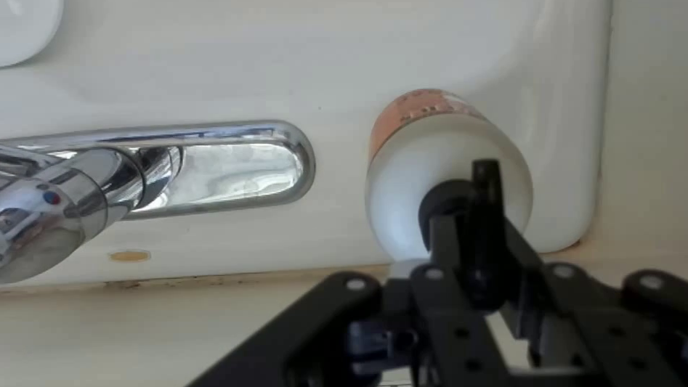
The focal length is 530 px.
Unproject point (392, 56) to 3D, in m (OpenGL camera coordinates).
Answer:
(0.046, 0.128, -0.499)

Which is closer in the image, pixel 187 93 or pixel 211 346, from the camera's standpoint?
pixel 211 346

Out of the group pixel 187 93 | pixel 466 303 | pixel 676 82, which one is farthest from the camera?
pixel 187 93

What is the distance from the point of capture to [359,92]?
1.101 ft

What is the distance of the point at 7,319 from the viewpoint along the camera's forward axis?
372 mm

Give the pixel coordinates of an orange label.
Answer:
(407, 112)

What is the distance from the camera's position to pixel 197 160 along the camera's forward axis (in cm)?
34.0

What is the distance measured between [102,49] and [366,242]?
1.085 ft

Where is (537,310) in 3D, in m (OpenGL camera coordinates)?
(0.048, -0.029, -0.130)

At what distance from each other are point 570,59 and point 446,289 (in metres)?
0.26

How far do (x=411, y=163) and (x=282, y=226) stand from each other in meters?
0.18

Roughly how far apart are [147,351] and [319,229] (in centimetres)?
12.9

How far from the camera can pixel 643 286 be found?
116 millimetres

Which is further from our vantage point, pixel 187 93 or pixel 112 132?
pixel 187 93

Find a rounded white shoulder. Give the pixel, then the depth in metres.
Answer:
(407, 196), 0.192 metres

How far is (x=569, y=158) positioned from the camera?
34.1cm

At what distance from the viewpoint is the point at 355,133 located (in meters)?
0.34

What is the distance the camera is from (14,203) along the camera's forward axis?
247 mm

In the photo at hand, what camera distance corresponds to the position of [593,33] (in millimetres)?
316
